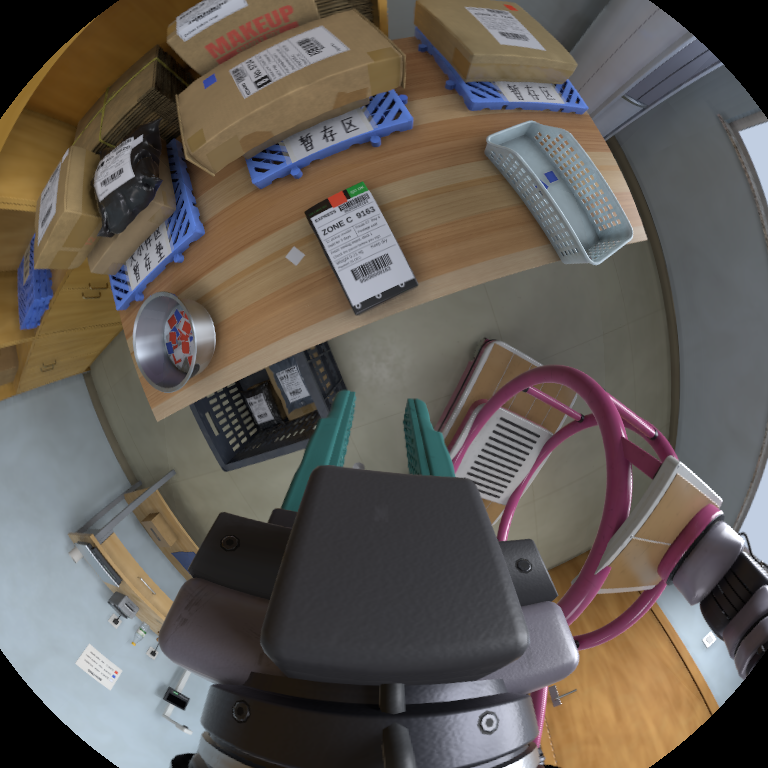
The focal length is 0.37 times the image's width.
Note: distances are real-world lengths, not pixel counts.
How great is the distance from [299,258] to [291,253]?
1.8 cm

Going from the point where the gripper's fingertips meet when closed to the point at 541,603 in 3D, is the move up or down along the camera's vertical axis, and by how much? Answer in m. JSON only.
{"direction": "down", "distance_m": 0.034}

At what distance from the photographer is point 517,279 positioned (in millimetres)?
1094

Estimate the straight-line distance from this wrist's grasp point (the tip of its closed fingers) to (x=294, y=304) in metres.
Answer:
0.338

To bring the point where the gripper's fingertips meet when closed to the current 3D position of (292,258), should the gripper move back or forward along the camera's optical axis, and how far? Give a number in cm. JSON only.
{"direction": "forward", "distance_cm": 24.9}

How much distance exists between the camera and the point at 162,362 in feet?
1.470

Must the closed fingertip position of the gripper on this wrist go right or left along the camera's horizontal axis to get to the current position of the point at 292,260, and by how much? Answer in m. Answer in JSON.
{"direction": "left", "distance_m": 0.149}

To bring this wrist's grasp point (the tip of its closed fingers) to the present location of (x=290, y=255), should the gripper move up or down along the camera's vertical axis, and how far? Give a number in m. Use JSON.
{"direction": "up", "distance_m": 0.227}

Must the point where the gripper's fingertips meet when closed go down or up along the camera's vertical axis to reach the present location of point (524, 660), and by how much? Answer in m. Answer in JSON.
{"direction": "down", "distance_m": 0.036}

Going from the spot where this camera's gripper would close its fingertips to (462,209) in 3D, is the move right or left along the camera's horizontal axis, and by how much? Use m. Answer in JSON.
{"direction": "right", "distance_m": 0.130}

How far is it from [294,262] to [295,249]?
2.3 centimetres

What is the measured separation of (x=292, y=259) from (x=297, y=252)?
14 mm

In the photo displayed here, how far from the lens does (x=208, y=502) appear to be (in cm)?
148.3

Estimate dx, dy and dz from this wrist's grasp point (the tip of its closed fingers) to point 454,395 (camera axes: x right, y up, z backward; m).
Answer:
(0.296, -0.034, -0.979)

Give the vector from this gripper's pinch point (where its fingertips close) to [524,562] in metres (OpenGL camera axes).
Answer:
(0.036, -0.029, 0.116)

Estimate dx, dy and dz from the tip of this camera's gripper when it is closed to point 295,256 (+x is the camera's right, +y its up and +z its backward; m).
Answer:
(-0.144, 0.224, -0.248)

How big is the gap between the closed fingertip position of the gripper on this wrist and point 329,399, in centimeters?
87.9

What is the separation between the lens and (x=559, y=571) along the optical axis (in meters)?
1.458

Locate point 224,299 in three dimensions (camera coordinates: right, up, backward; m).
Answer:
(-0.289, 0.153, -0.437)

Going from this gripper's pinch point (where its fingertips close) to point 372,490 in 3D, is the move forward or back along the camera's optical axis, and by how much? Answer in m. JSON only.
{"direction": "back", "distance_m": 0.124}
